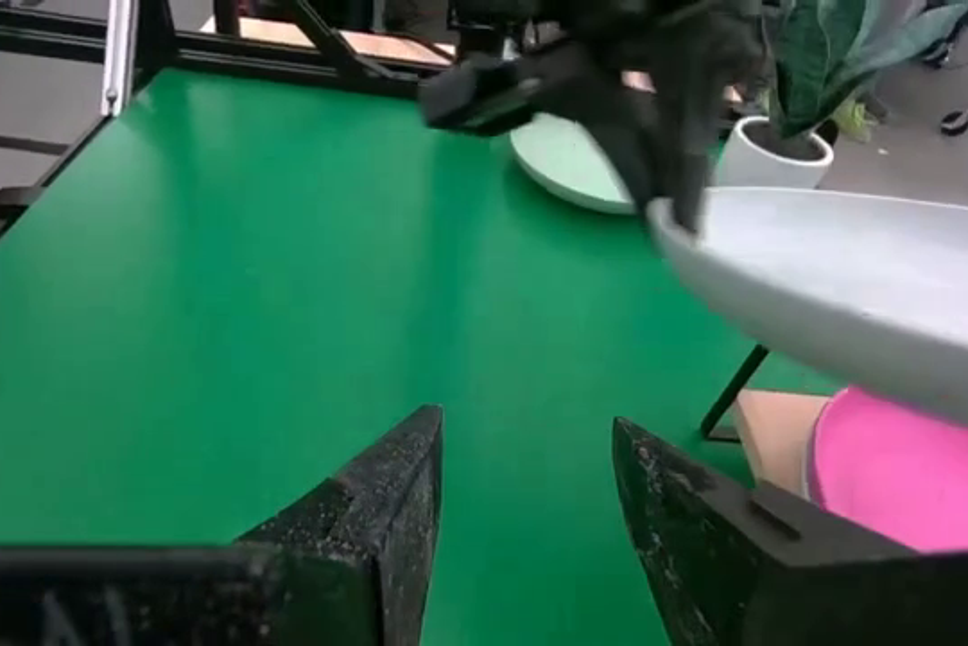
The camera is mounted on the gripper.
Q: Moving forward 70 mm along where it's aimed, does the hand stay short of the pink plate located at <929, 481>?
A: Yes
Q: pointing at the pink plate: required horizontal and vertical move
A: About 226 mm to the right and 122 mm down.
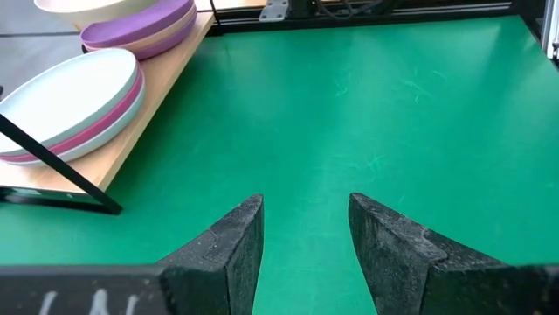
Q: Moving forward 200 mm along where it's aimed, does the hand stay short of the white plate located at <68, 96>?
A: Yes
Q: pointing at the white plate located at <68, 96>: required horizontal and vertical move
A: About 282 mm to the left and 10 mm up.
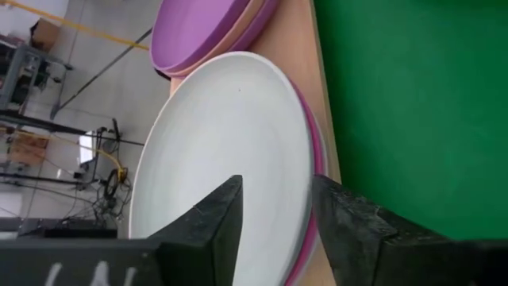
Q: Moving forward 200 mm along where it's aimed, does the hand stay short of the white plate located at <230, 130>?
A: No
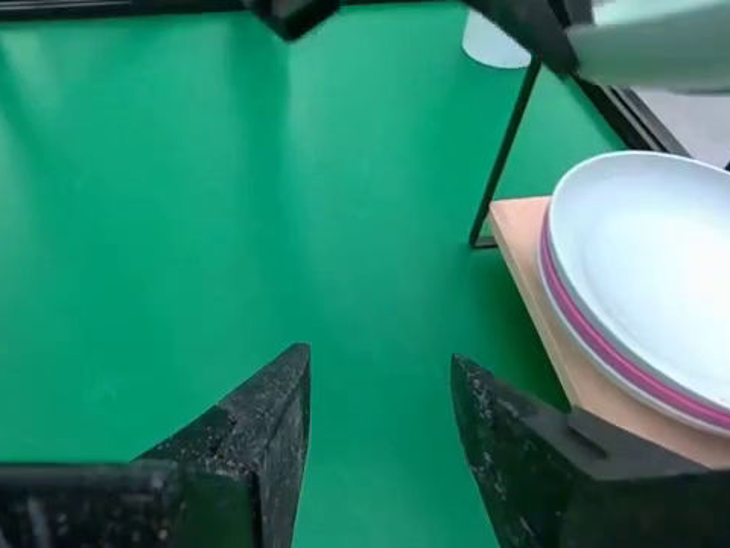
Q: Moving forward 100 mm along where it's aimed, does the hand stay short of the white plate located at <680, 244>?
A: Yes
